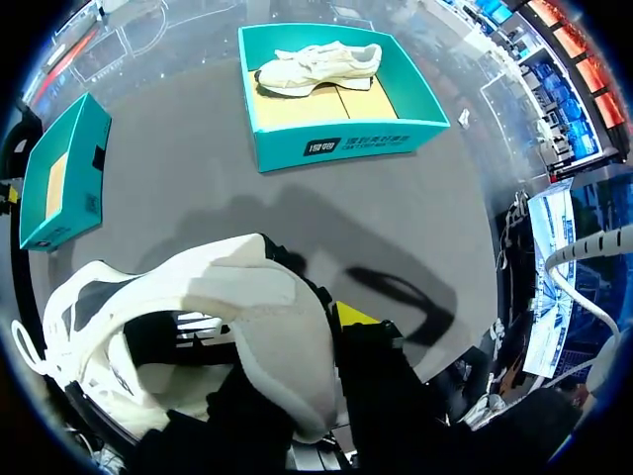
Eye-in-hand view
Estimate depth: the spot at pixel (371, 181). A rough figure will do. Roughly 42 centimeters
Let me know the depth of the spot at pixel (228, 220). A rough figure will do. Roughly 35 centimeters
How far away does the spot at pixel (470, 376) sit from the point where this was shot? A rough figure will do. Roughly 96 centimeters
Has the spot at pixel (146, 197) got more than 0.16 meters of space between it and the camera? Yes
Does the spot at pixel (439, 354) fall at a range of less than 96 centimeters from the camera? Yes
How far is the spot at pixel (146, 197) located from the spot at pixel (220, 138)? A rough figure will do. Roughly 20 centimeters
